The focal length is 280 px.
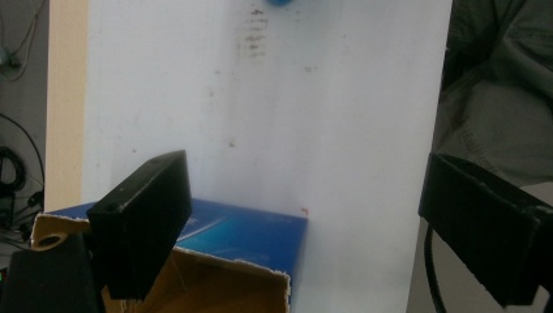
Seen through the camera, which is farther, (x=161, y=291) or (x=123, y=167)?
(x=123, y=167)

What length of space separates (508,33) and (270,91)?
0.354 m

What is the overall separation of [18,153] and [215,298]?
145.4 cm

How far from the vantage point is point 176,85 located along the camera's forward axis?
405mm

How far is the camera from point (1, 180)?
130.7 cm

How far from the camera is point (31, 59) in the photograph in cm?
125.6

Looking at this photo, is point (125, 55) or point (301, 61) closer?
point (301, 61)

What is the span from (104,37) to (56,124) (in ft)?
0.570

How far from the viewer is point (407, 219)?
1.175ft

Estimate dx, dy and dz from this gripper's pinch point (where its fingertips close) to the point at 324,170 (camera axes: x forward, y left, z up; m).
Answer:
(0.260, -0.053, -0.010)

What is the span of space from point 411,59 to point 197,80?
0.282 m

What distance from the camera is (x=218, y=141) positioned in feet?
1.306

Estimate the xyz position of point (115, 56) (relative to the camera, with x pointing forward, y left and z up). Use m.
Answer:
(0.421, 0.242, 0.150)

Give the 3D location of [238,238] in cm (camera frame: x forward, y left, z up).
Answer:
(28.3, 3.9, -8.1)

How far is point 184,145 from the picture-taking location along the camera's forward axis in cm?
40.9

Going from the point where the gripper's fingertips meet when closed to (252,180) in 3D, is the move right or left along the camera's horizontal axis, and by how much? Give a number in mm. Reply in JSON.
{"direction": "left", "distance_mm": 43}

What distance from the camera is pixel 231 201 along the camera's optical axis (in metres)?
0.400

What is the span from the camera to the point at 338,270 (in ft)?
1.239

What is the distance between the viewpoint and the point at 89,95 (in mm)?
434

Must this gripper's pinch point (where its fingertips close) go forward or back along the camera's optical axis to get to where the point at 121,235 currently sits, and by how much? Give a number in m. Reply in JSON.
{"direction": "back", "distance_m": 0.046}

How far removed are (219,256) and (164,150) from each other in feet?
0.764

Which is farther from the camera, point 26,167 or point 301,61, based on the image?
point 26,167

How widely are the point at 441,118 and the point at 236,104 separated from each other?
341mm

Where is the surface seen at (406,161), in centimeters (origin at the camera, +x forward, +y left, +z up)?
(35.4, -16.2, -0.5)

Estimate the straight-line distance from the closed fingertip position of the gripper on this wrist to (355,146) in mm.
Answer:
267

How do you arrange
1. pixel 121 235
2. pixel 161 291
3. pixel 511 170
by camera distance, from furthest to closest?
1. pixel 511 170
2. pixel 161 291
3. pixel 121 235

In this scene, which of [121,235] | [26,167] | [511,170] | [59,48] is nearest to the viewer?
[121,235]
